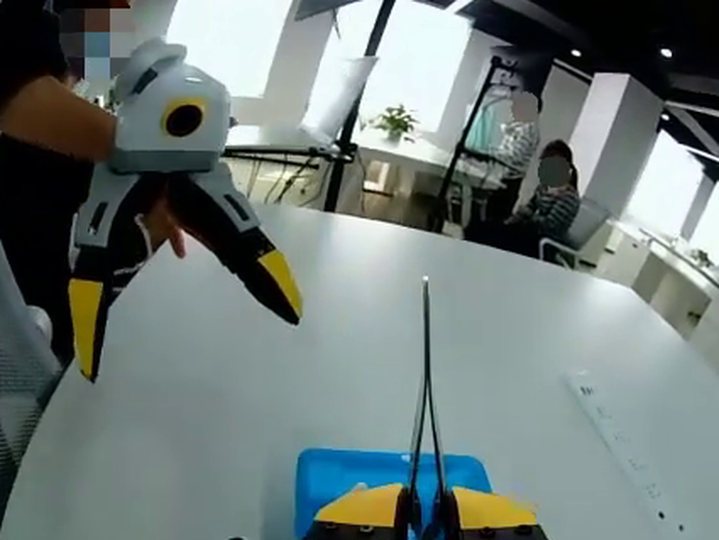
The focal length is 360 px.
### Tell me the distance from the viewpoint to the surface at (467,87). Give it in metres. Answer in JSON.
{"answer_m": 3.727}

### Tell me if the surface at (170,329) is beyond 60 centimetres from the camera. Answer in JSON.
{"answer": false}

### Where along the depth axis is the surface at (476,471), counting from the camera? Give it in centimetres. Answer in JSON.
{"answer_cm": 19.9}

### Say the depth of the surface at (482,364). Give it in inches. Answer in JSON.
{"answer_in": 15.4}

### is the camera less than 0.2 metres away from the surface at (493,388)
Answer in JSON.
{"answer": false}

